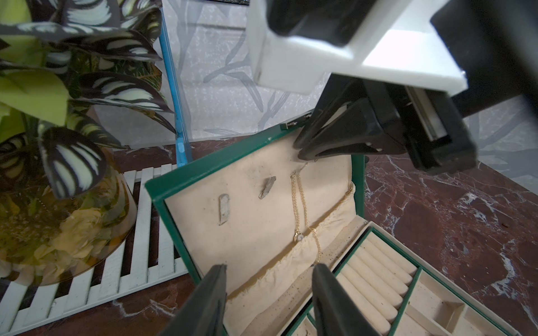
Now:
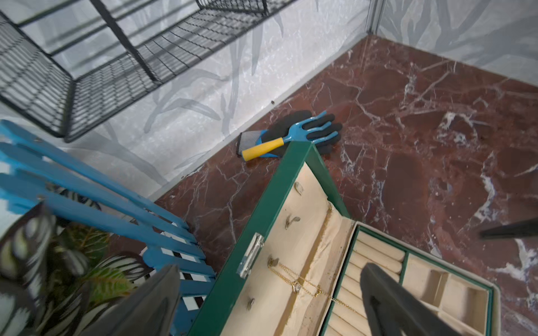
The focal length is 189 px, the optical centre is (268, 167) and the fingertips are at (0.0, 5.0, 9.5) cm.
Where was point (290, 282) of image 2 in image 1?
[296, 225]
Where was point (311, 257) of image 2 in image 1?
[322, 218]
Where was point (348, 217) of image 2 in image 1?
[362, 217]
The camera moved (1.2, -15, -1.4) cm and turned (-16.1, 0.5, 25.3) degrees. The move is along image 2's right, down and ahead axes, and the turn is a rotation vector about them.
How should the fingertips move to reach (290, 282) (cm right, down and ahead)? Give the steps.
In image 1: (296, 225)
Lens distortion: small
With the camera's turn undone = (296, 225) rotated by (16.1, -0.5, -25.3) degrees = (303, 155)
Parallax in y = 155 − 282 = -127 px
Pixels from centre = 155 − 167 = -12 px
Depth = (focal length × move down − pixels from centre × move ahead) / parallax = (189 × (-15) − (-12) × (-1.4)) / (-127) = (-2835 − 16.8) / (-127) = -2851.8 / (-127) = 22.5 cm
Right of the camera ≈ 2.7 cm
Down from the camera ≈ 13.0 cm
Offset = (right, down, depth) − fingertips = (2.7, 13.0, 22.5) − (0.0, 5.0, 9.5) = (2.7, 8.0, 13.0) cm
Between the fingers? no
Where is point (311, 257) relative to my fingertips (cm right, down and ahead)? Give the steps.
In image 1: (322, 218)
Lens distortion: small
With the camera's turn undone = (322, 218) rotated by (16.1, -0.5, -25.3) degrees = (324, 139)
Parallax in y = 139 − 257 = -118 px
Pixels from centre = 139 − 167 = -28 px
Depth = (focal length × move down − pixels from centre × move ahead) / parallax = (189 × (-15) − (-28) × (-1.4)) / (-118) = (-2835 − 39.2) / (-118) = -2874.2 / (-118) = 24.4 cm
Right of the camera ≈ 5.6 cm
Down from the camera ≈ 11.0 cm
Offset = (right, down, depth) − fingertips = (5.6, 11.0, 24.4) − (0.0, 5.0, 9.5) = (5.6, 6.0, 14.9) cm
Between the fingers? no
